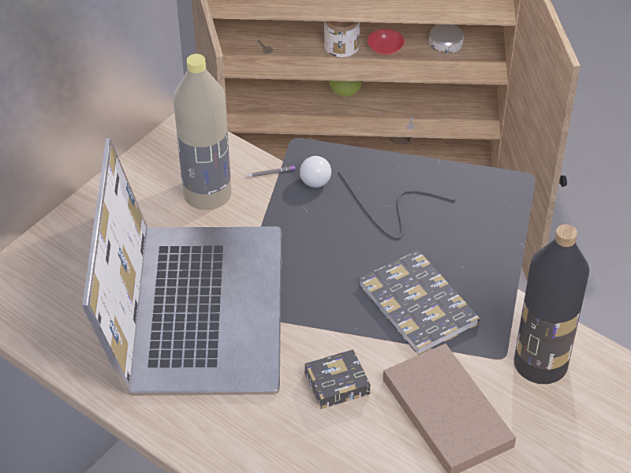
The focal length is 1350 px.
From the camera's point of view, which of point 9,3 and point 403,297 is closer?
point 9,3

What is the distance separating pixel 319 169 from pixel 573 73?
0.672 m

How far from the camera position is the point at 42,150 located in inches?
91.19

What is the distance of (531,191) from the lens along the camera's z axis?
244.8 cm

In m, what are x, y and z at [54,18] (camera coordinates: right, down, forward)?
(-0.422, -0.353, 2.183)

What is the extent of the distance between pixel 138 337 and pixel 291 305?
261 millimetres

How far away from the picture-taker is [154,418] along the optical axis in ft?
6.930

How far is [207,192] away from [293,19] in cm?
89.9

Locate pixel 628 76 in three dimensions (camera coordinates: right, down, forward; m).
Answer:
(0.894, -0.457, 3.859)

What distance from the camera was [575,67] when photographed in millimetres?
2766

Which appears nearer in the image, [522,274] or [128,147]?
[128,147]

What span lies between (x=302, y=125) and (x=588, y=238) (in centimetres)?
78.2

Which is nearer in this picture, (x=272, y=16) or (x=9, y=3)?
(x=9, y=3)

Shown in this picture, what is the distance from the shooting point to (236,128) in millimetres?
3441

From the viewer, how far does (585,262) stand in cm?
200.0

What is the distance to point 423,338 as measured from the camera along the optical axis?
2.196m

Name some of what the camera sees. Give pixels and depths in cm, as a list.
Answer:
- book [418, 302]: 224.8 cm
- laptop [182, 299]: 226.0 cm

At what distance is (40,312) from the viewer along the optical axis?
2.258 m
